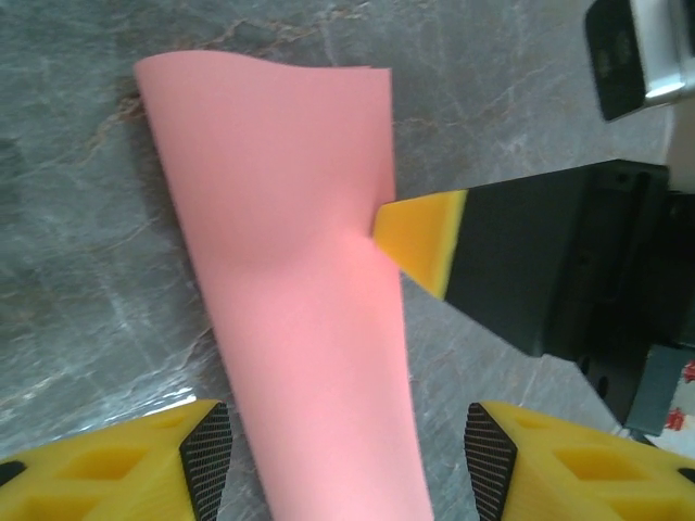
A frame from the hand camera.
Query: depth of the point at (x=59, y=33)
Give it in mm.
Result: approximately 103 millimeters
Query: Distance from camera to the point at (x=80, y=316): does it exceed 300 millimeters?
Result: no
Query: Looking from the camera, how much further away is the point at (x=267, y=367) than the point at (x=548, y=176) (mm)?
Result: approximately 28 millimeters
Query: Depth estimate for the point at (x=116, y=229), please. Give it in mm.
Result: approximately 118 millimeters
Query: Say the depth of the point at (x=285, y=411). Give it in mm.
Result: approximately 156 millimeters
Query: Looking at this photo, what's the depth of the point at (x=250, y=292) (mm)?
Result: approximately 140 millimeters
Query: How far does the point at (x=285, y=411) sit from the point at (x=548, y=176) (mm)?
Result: approximately 118 millimeters
